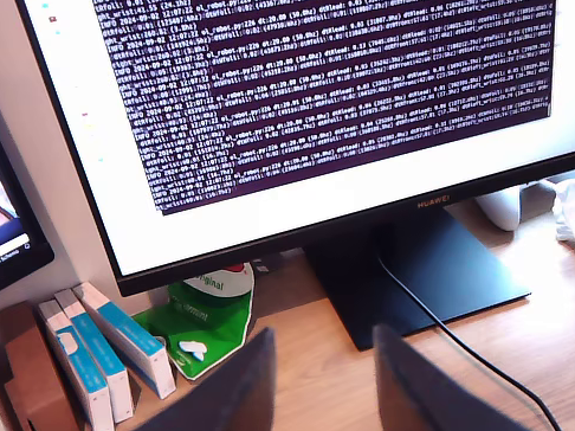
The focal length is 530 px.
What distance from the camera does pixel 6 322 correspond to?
52.2 cm

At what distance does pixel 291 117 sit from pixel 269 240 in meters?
0.105

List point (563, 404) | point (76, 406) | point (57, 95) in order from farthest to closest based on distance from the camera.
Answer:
point (76, 406)
point (563, 404)
point (57, 95)

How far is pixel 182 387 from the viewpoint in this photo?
492 mm

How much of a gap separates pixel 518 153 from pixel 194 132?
0.293m

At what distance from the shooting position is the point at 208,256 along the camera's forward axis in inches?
17.50

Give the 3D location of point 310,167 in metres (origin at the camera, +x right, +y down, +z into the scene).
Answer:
(0.019, -0.039, 0.438)

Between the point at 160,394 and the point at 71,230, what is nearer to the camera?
the point at 160,394

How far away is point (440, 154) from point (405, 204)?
0.174ft

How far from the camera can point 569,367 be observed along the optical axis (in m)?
0.446

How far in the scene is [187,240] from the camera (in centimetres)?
43.6

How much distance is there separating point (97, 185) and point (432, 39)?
0.919 ft

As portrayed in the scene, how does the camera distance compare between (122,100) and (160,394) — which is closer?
(122,100)

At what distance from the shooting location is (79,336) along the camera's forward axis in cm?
49.3

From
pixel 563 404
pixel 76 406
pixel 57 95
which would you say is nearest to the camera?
pixel 57 95

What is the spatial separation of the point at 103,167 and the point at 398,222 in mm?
383

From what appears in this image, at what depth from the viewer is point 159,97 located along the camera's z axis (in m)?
0.391

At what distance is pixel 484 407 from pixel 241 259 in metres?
0.373

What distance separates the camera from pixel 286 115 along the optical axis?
417 millimetres

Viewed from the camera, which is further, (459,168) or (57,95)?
(459,168)

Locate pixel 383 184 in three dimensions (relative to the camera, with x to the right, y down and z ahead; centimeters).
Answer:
(8.4, -2.7, 46.1)

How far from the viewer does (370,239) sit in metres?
0.631

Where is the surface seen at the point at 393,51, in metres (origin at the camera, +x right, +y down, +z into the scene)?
(0.083, -0.128, 0.418)
